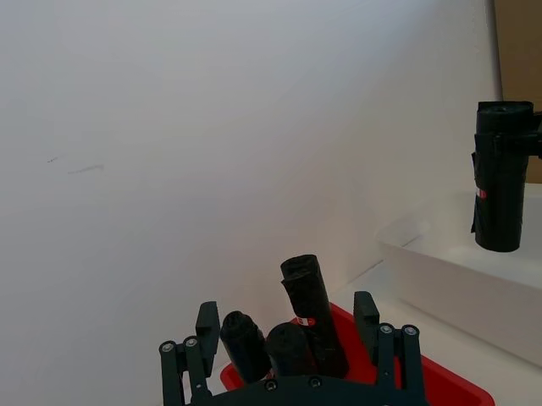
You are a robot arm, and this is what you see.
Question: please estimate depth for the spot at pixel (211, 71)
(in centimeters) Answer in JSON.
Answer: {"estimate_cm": 48.2}

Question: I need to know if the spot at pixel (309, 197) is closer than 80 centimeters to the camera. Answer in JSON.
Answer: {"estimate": true}

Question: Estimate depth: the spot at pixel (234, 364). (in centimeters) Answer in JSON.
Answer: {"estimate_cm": 33.6}

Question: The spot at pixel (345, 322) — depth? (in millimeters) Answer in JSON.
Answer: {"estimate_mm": 426}

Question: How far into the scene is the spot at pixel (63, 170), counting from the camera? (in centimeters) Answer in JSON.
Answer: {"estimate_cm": 40.8}

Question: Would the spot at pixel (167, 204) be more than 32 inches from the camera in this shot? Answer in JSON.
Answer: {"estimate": false}

